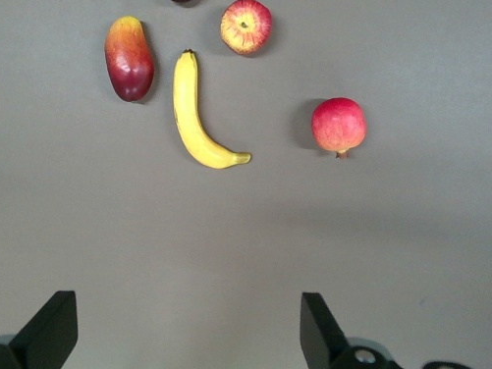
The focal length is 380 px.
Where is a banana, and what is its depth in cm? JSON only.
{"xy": [199, 144], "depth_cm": 57.5}
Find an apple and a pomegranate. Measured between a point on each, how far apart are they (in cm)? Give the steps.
Apple: at (246, 20), depth ≈ 51.1 cm
Pomegranate: at (339, 123), depth ≈ 51.8 cm
Gap across the image ≈ 18.7 cm
Depth gap = 51.8 - 51.1 = 0.7 cm
Distance = √(gap across the image² + depth gap²) = √(18.7² + 0.7²) = 18.7 cm
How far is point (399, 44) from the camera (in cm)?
55.9
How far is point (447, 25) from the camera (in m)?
0.549
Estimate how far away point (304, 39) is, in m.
0.569
